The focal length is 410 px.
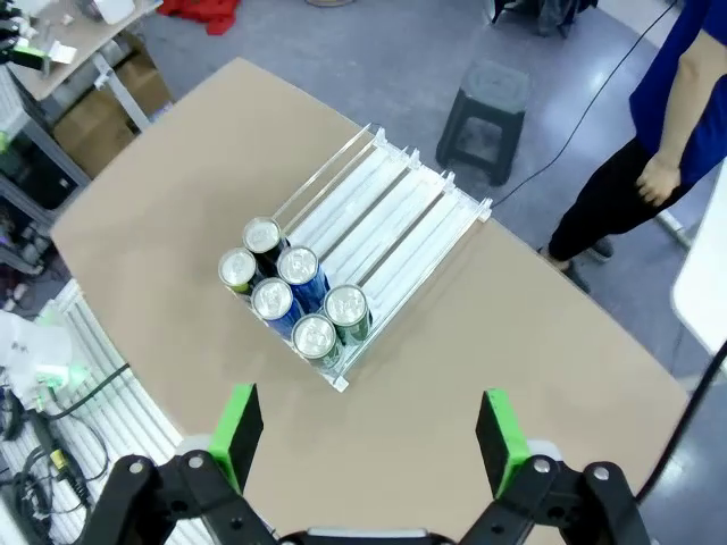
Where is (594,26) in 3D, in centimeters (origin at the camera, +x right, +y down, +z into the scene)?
(157.6, -174.0, 205.2)

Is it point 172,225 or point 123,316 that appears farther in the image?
point 172,225

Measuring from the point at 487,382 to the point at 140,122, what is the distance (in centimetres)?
187.5

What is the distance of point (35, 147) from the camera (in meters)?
1.391

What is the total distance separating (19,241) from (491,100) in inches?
86.33

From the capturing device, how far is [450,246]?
2.117ft

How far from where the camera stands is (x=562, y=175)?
169.2 centimetres

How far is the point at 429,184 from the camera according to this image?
682 millimetres

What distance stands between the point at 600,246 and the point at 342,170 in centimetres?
132.4

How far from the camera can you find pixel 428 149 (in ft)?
5.754

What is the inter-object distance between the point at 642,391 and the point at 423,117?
1.593 metres

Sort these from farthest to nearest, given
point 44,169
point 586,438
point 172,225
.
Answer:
point 44,169, point 172,225, point 586,438

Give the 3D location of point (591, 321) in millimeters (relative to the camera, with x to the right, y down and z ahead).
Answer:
(377, 61, 598)

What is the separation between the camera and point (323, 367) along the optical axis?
21.56 inches

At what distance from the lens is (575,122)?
1.779 m

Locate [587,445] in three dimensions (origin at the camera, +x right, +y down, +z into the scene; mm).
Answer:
(352, 250, 535)

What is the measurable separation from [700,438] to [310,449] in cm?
178.1

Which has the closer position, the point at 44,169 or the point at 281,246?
the point at 281,246

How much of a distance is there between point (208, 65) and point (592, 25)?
8.157ft

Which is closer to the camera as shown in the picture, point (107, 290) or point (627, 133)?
point (107, 290)

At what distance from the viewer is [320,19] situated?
2.070m

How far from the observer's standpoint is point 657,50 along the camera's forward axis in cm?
200.2

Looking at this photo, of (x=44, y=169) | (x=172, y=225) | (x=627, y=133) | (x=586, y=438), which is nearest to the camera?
(x=586, y=438)
